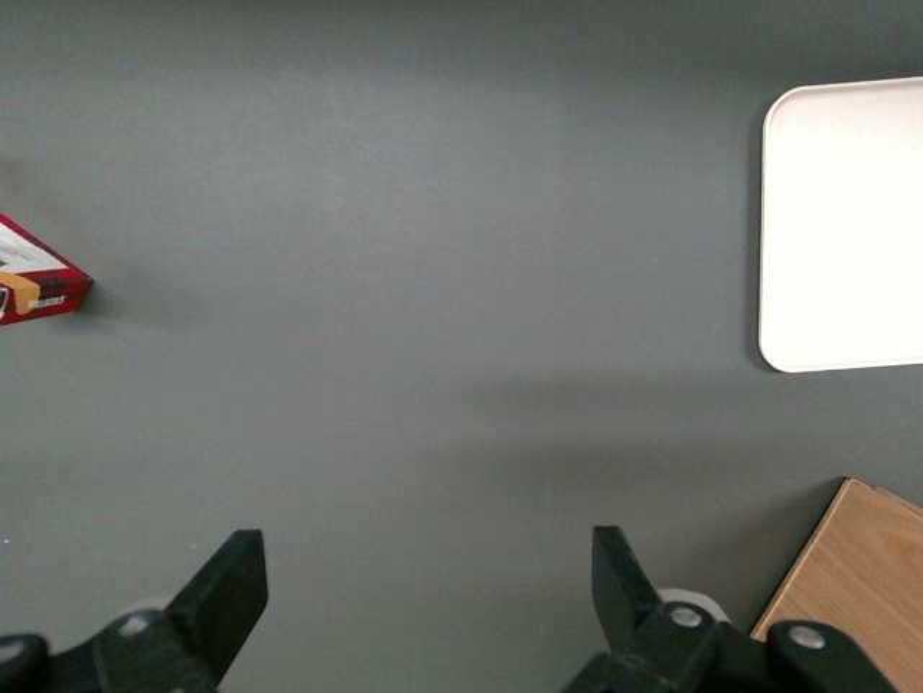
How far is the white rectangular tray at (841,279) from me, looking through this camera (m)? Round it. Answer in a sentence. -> Along the camera's viewing axis, the white rectangular tray at (841,279) is 0.54 m out.
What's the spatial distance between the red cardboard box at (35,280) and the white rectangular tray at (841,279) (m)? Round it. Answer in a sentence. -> The Euclidean distance from the red cardboard box at (35,280) to the white rectangular tray at (841,279) measures 0.74 m.
